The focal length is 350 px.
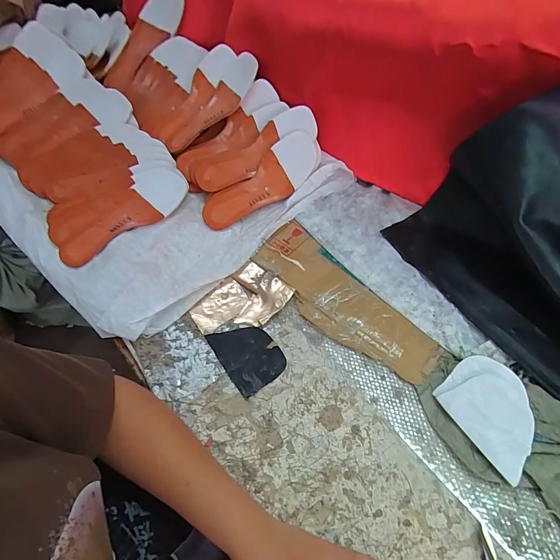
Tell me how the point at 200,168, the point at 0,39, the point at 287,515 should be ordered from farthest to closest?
the point at 0,39
the point at 200,168
the point at 287,515

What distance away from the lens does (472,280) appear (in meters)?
0.518

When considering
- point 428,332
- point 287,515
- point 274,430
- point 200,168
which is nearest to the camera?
point 287,515

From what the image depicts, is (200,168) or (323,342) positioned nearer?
(323,342)

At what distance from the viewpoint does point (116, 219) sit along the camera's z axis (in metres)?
0.631

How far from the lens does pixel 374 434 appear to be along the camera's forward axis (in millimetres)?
425

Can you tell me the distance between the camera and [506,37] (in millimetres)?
452

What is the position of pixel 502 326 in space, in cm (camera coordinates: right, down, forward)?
(31.3, 6.7, 47.2)

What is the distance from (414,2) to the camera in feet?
1.607

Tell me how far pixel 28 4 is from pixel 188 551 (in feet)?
4.324

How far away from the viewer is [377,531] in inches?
14.24

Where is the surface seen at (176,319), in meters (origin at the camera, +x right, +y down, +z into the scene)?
(-0.155, 0.063, 0.538)

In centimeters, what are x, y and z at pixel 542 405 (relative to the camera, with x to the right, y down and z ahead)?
(33.2, 15.9, 41.0)

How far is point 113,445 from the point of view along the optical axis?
0.358 meters

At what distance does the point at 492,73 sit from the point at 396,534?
59.0 centimetres

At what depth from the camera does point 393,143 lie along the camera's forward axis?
0.628 m

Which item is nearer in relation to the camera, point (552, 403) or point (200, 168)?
point (552, 403)

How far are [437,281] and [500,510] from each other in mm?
311

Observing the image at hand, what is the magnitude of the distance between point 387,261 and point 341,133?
25.8cm

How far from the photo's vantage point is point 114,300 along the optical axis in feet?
1.765

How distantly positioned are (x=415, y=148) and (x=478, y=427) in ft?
1.476

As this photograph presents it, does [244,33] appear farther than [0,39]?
No

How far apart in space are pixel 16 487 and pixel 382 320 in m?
0.440
